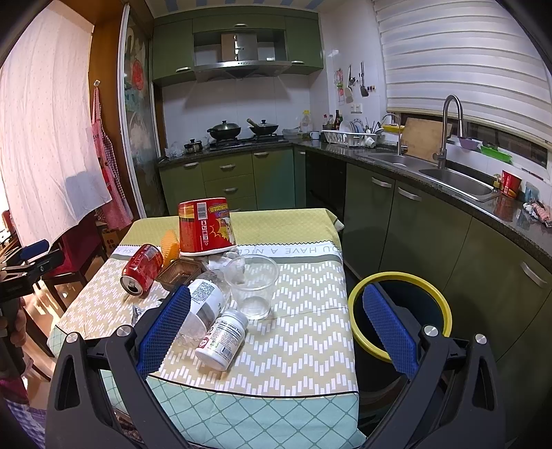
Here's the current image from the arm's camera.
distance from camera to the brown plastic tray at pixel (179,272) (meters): 0.363
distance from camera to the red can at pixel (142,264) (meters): 0.362
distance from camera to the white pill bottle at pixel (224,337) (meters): 0.237
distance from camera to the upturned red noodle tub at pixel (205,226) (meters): 0.395
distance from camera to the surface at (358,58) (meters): 1.347
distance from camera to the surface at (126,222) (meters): 1.192
